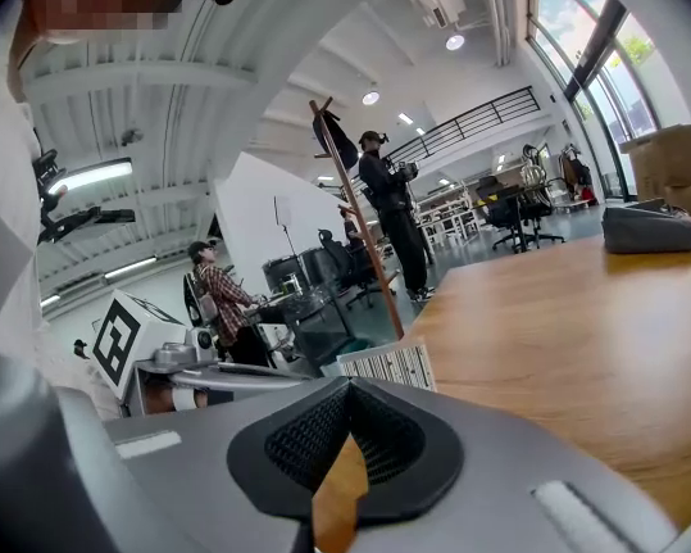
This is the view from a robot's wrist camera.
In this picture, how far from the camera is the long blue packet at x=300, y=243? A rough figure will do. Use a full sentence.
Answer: The camera can't see the long blue packet from here.
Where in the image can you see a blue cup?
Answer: I can't tell, because I don't see any blue cup.
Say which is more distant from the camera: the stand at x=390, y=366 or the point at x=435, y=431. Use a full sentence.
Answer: Comparing how far the stand at x=390, y=366 and the point at x=435, y=431 are from the camera, the farther is the stand at x=390, y=366.
